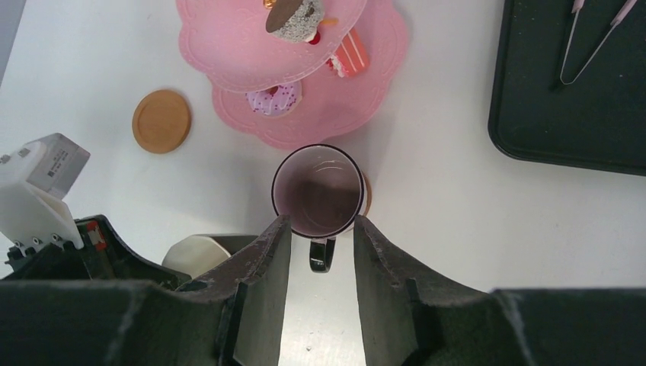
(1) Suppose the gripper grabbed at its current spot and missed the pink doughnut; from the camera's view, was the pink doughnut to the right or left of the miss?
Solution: Left
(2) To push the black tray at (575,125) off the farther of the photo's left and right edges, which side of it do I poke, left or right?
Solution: Right
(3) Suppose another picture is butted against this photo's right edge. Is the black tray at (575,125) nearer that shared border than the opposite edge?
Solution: Yes
